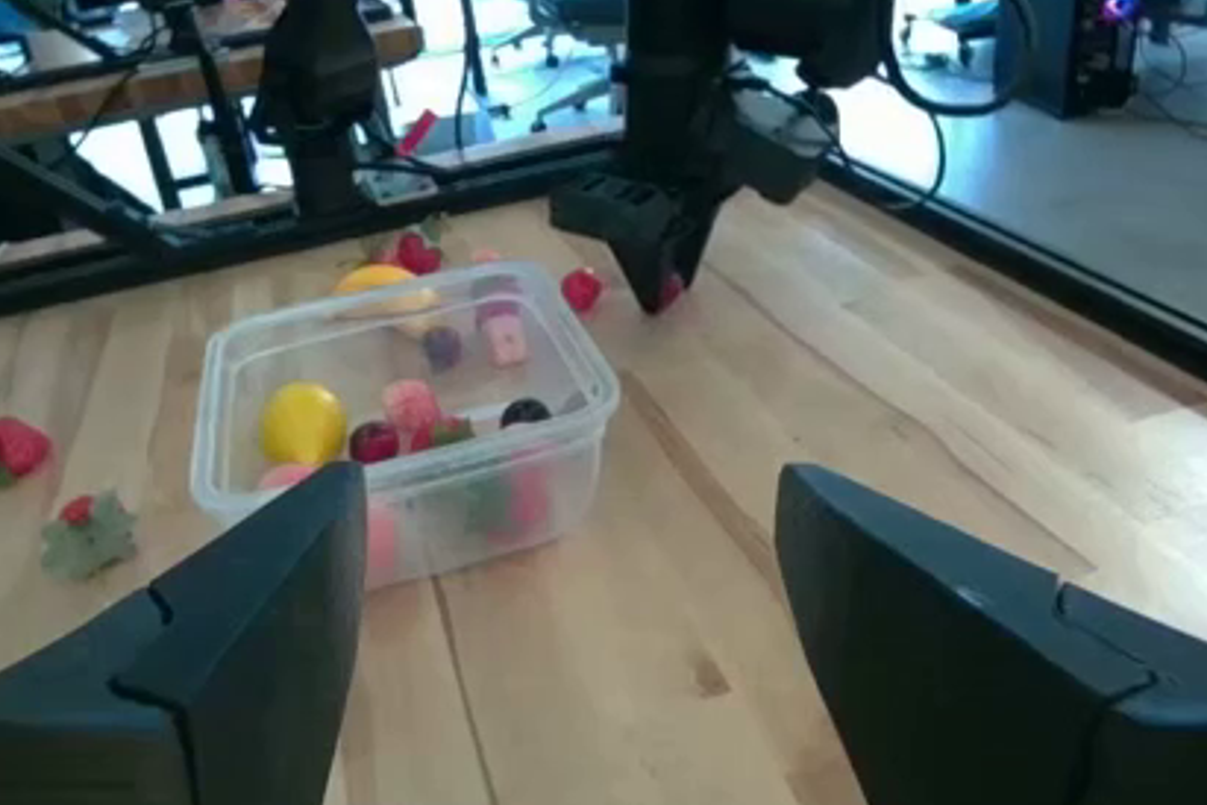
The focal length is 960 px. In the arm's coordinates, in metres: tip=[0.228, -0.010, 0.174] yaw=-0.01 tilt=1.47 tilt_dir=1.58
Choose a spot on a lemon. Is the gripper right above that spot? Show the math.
Lemon: at (306, 421)
Going straight down, the gripper lands: below the image
Offset right in the image ≈ -0.128 m
Offset up in the image ≈ 0.288 m
Image right, in the arm's axes = (cos(yaw), sin(yaw)) = (cos(-0.01), sin(-0.01)) = (1.000, -0.010)
Image up, in the arm's axes = (-sin(yaw), cos(yaw)) = (0.010, 1.000)
Move = offset right × image right + offset up × image up = -0.128 × (1.000, -0.010) + 0.288 × (0.010, 1.000) = (-0.125, 0.289) m
New position = tip + move = (0.228, -0.010) + (-0.125, 0.289) = (0.103, 0.279) m
Length of the move = √((-0.125)² + 0.289²) = 0.315 m
Lined up (within 0.02 m)? 0.315 ≥ 0.02, so no
